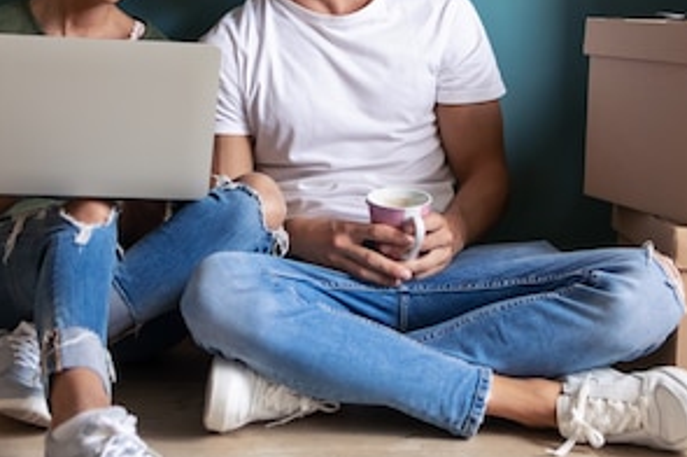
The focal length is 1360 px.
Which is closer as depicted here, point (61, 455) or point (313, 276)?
point (61, 455)

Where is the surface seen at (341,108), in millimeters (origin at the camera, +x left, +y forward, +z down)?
(4, 2173, -191)

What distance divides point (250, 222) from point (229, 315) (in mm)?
178

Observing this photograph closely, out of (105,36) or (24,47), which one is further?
(105,36)

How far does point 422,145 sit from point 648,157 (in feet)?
1.15

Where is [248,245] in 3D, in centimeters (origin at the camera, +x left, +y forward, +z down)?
(14, 195, 3)

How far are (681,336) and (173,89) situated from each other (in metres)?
0.82

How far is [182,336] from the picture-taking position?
219 cm

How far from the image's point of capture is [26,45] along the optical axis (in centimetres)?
166

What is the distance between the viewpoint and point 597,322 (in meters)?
1.88

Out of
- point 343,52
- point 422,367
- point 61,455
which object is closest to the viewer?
point 61,455

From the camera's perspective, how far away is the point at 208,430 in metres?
1.87

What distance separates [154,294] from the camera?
6.35 ft

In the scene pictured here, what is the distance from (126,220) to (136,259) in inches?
5.3

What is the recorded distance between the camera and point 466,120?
223 centimetres

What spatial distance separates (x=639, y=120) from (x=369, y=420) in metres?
0.63

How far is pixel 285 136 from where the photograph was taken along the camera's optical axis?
7.11 feet

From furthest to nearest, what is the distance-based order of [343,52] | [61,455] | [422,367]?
[343,52]
[422,367]
[61,455]

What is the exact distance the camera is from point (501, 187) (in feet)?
7.32

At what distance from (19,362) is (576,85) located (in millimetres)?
1152

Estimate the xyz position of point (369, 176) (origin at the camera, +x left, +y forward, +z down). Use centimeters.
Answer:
(-4, 217, -8)

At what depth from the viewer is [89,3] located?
2163 mm
